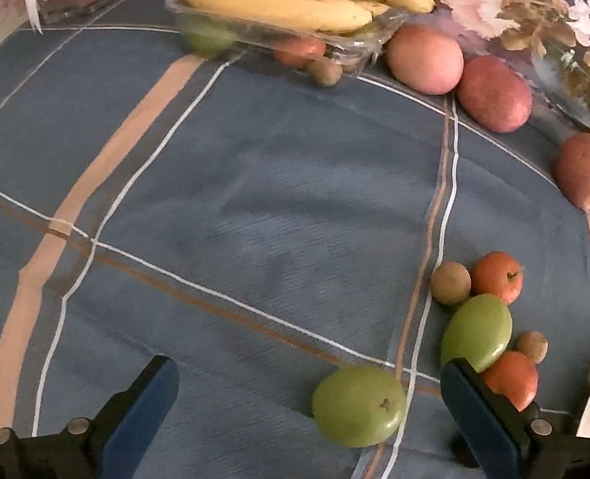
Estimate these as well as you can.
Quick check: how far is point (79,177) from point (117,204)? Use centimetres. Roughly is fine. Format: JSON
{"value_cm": 4}

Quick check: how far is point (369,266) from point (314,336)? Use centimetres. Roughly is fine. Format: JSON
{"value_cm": 5}

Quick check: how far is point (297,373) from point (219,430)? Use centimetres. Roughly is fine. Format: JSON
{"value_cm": 5}

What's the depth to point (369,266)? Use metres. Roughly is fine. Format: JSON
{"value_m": 0.18}

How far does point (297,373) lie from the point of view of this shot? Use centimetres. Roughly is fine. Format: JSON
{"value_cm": 15}

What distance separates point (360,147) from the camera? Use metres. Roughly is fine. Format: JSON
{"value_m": 0.21}

